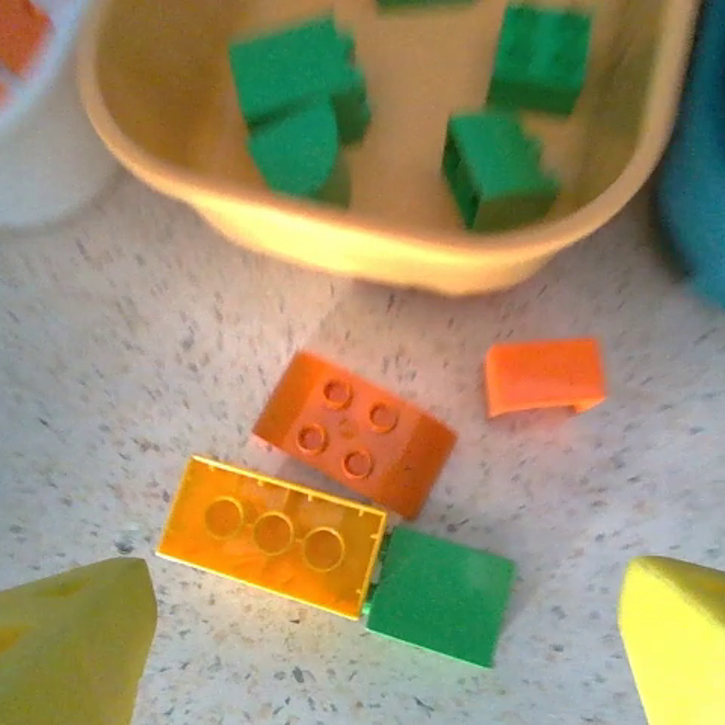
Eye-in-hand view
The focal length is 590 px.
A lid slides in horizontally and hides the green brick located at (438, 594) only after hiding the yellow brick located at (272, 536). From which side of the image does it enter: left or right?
left
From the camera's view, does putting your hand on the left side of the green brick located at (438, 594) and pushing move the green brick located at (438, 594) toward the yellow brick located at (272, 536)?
no
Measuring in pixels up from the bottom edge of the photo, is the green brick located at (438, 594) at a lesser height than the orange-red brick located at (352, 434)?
yes
